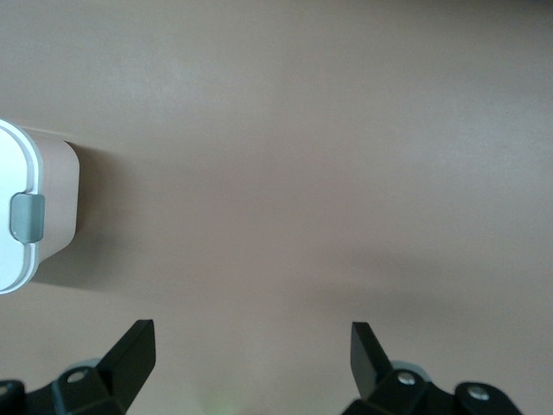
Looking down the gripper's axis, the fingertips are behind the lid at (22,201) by 270 mm.
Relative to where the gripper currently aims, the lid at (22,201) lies 316 mm to the left and 39 mm up.
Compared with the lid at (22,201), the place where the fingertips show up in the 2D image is lower.
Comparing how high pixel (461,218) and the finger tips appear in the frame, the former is higher.
